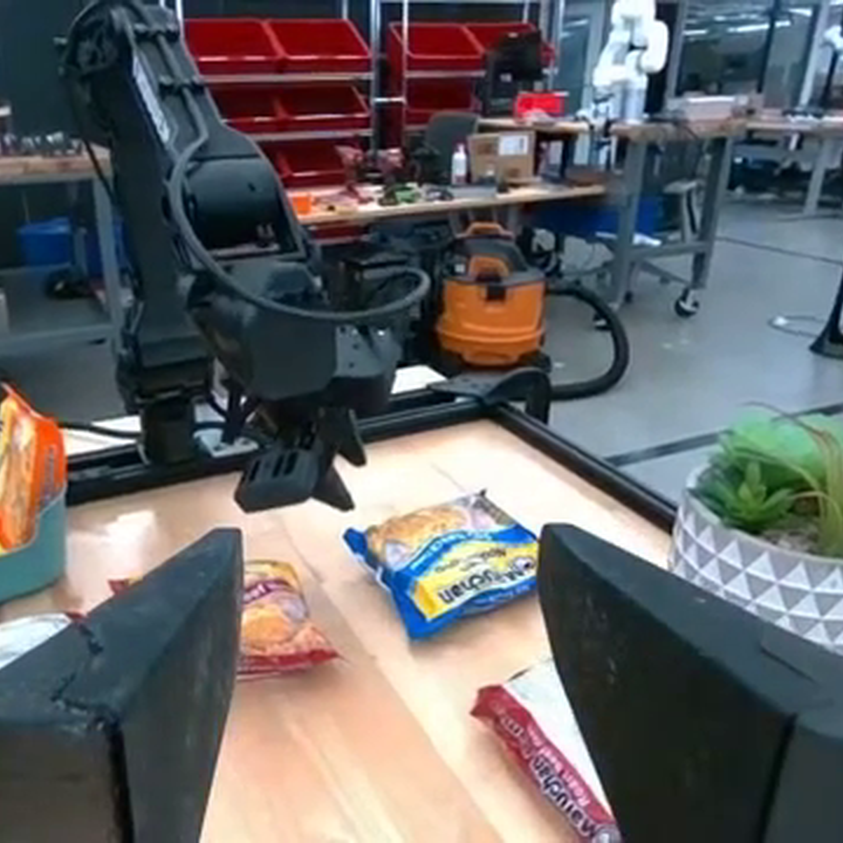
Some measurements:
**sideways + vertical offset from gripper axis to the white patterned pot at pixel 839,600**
In the gripper's own frame, pointing the fingers straight at the white patterned pot at pixel 839,600 calls for a shift of 27.1 centimetres right and 17.5 centimetres down.

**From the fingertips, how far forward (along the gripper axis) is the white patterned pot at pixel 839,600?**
The white patterned pot at pixel 839,600 is 25.1 centimetres ahead.

